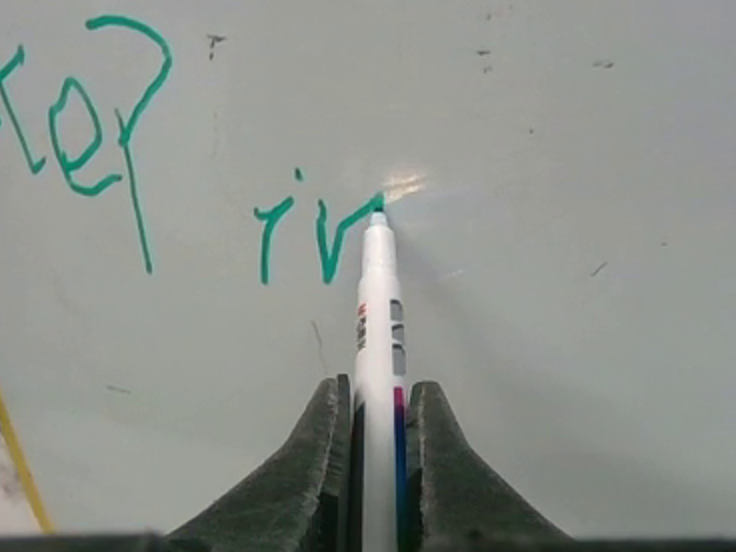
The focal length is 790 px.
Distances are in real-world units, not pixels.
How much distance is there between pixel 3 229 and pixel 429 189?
15.7cm

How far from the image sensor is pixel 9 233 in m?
0.270

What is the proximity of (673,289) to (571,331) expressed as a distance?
0.028m

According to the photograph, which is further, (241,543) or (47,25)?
(47,25)

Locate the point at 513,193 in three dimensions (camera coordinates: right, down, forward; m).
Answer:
(0.034, -0.019, 0.182)

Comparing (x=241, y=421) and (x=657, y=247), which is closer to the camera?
(x=657, y=247)

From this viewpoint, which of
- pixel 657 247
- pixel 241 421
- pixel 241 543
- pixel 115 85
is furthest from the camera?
pixel 241 421

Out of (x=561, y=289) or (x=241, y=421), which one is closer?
(x=561, y=289)

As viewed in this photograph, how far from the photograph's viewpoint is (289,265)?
22.3 cm

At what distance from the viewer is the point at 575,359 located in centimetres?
19.5

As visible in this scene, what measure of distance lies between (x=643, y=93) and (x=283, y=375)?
5.44 inches

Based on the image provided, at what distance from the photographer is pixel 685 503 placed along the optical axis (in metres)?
0.201

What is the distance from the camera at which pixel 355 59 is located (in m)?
0.184

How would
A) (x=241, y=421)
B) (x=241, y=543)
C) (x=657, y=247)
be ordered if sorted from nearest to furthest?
1. (x=241, y=543)
2. (x=657, y=247)
3. (x=241, y=421)

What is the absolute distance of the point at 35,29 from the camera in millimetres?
223

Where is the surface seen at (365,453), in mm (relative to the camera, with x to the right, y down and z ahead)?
(0, 28, 123)

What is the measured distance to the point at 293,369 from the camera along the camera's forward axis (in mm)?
242

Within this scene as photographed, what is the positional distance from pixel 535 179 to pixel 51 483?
0.855ft

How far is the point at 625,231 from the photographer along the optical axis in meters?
0.174

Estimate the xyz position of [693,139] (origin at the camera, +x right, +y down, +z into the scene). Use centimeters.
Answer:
(6.7, -2.8, 15.8)

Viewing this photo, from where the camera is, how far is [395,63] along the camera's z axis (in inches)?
7.11

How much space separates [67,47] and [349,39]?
87mm

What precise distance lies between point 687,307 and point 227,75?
0.414ft
